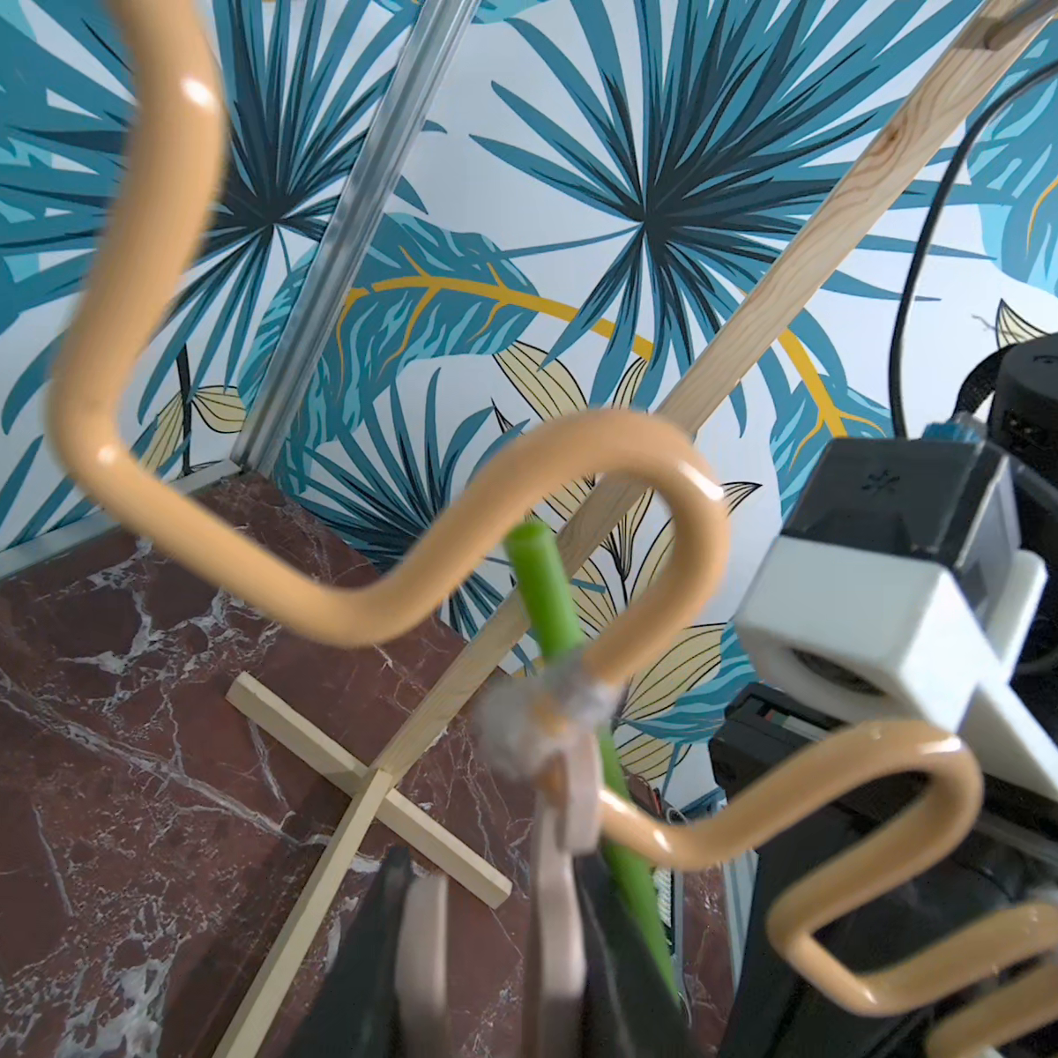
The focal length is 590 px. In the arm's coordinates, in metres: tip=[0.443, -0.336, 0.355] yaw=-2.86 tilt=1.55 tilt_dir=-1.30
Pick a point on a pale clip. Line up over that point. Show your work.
Pale clip: pixel (562, 824)
Spot straight below the gripper: (486, 861)
Error right in the picture: about 0.002 m
Error up in the picture: about -0.004 m
Picture right, in the arm's axes = (cos(yaw), sin(yaw)) = (cos(-2.86), sin(-2.86)) = (-0.961, -0.278)
Picture up, in the arm's axes = (-sin(yaw), cos(yaw)) = (0.278, -0.961)
Move = error right * picture right + error up * picture up = 0.002 * (-0.961, -0.278) + (-0.004) * (0.278, -0.961) = (-0.003, 0.003) m
Target = tip + move = (0.443, -0.336) + (-0.003, 0.003) = (0.440, -0.333) m
Distance to move = sqrt((-0.003)^2 + 0.003^2) = 0.004 m
Already lined up (within 0.02 m)? 0.004 < 0.02, so yes
